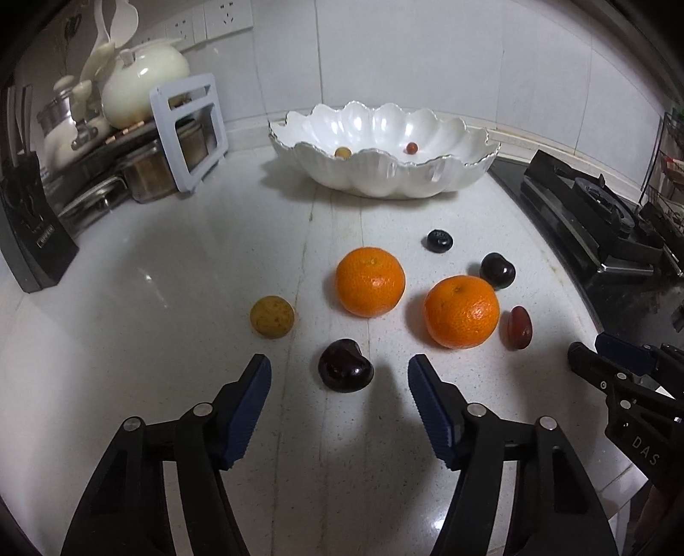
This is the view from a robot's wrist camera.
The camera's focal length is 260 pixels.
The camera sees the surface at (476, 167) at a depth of 203 mm.
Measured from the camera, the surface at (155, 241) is 251 mm away.
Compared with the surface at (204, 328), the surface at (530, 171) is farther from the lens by 116 mm.
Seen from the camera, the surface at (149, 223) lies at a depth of 281 mm.
